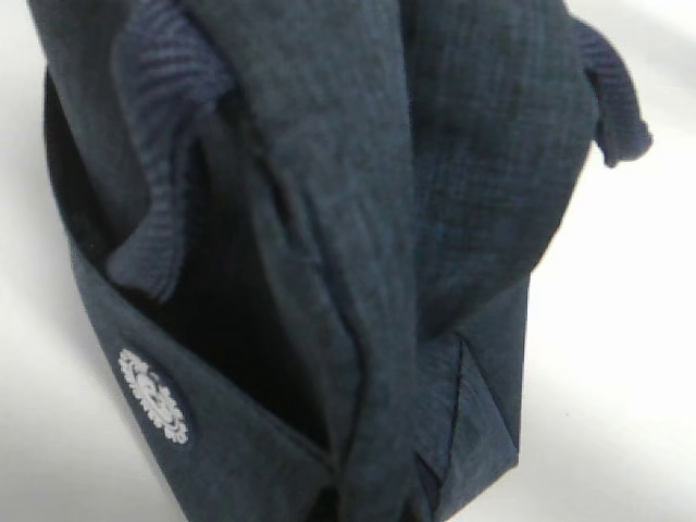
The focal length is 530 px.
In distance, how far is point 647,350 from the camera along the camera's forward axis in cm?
30.0

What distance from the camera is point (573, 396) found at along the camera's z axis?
28.1cm

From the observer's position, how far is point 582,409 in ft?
0.914

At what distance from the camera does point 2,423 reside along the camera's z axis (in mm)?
239

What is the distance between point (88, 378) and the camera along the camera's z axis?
0.254 m

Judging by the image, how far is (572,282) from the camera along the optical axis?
12.46 inches

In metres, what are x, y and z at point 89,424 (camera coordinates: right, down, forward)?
(-0.117, 0.082, 0.244)

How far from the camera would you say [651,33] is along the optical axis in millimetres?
448

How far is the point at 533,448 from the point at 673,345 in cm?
11.0

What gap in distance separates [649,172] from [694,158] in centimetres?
4.2

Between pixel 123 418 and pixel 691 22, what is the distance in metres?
0.527

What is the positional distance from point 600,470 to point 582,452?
0.011m

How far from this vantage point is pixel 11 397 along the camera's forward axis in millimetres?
246

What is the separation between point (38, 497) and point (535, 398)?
0.768 feet

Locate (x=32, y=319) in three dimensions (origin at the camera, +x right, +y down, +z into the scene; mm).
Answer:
(-155, 37, 265)

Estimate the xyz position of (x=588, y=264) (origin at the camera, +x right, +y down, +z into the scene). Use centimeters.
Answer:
(14.5, 1.3, 32.5)

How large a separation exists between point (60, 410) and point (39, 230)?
9.8 centimetres

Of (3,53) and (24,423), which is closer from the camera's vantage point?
(24,423)

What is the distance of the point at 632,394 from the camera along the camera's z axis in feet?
0.939

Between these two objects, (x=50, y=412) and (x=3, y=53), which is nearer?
(x=50, y=412)
